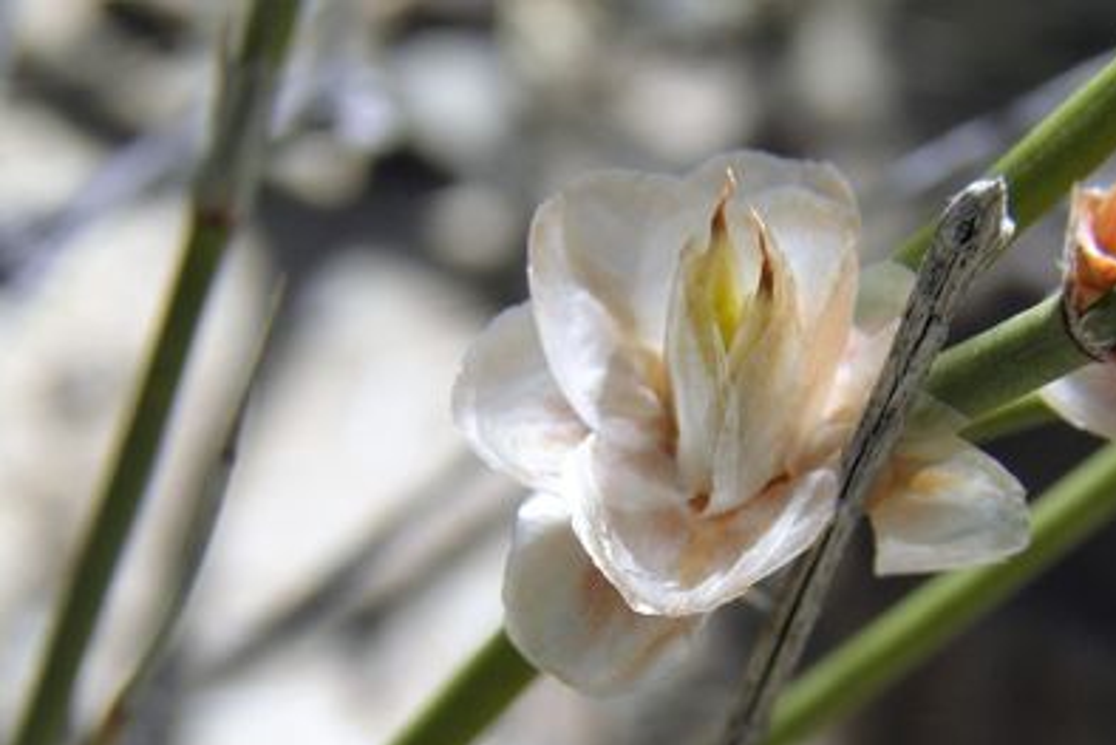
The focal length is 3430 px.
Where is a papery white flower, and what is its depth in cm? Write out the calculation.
Location: (698, 409)
Opposite edges: (533, 658), (845, 188)
Span in the image = √((845 − 533)² + (658 − 188)²) = 564 px
Actual span ≈ 1.4 cm
Distance from the camera = focal length × actual span ÷ span in the image = 3430 × 1.4 ÷ 564 = 8.5 cm
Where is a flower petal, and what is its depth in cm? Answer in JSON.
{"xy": [684, 533], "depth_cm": 8.6}
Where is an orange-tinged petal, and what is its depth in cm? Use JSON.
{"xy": [579, 610], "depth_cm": 8.6}
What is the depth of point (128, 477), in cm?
10.5
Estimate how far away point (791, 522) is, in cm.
8.5
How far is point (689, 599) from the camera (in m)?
0.08
